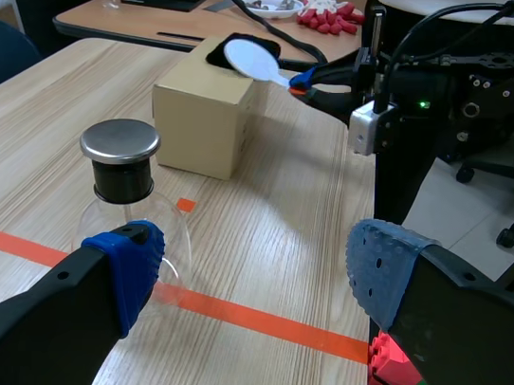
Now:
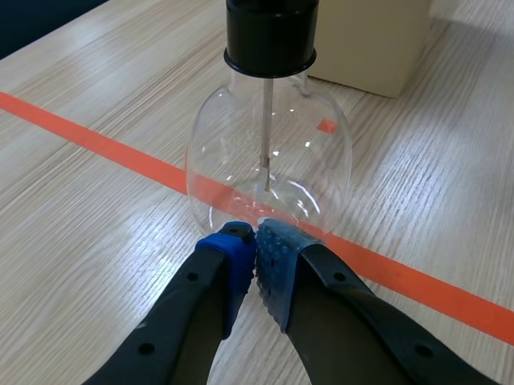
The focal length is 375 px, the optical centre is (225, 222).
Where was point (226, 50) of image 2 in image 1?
[95, 186]
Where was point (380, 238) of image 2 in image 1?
[221, 287]
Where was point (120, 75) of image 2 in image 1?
[1, 171]
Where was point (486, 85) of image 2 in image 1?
[286, 167]
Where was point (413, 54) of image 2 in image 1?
[233, 152]
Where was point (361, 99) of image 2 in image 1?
[204, 182]
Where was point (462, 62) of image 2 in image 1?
[271, 149]
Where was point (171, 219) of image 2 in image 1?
hidden
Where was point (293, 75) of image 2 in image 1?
[140, 200]
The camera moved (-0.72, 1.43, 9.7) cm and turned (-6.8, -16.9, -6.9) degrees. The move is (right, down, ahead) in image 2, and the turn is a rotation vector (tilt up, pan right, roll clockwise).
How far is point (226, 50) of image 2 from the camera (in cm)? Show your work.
Match in image 1: (95, 186)
Lens distortion: small
Corrected for the turn = (95, 186) rotated by (6.8, 16.9, 6.9) degrees = (217, 135)
Parallax in y = 135 - 50 = 85 px
Pixels from centre = 135 - 222 = -87 px
Depth = (focal length * move down - pixels from centre * move ahead) / parallax = (375 * 1.43 - (-87) * 9.7) / 85 = (536.25 - (-843.9)) / 85 = 1380.15 / 85 = 16.2 cm
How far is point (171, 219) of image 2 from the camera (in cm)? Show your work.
Match in image 1: hidden, so can't triangulate
Depth by eye ~ 25.7 cm
